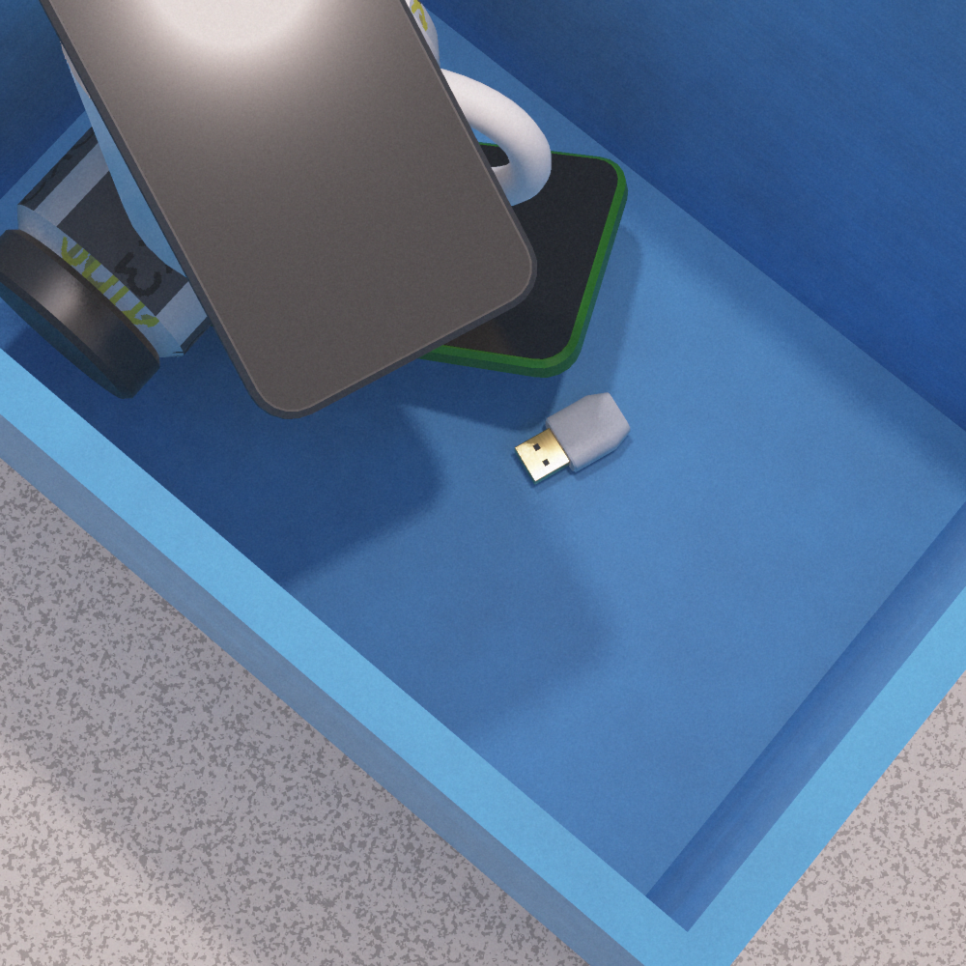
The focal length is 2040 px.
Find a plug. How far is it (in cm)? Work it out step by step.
Position in the image: (574, 437)
Opposite edges: (524, 466), (619, 411)
Size in pixels = √((619 − 524)² + (466 − 411)²) = 110 px
Physical size ≈ 3.2 cm
Depth = focal length × physical size / size in pixels = 2040 × 3.2 / 110 = 59.3 cm
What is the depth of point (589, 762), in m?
0.583
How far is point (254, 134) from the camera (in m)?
0.439
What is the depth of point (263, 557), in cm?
59.6
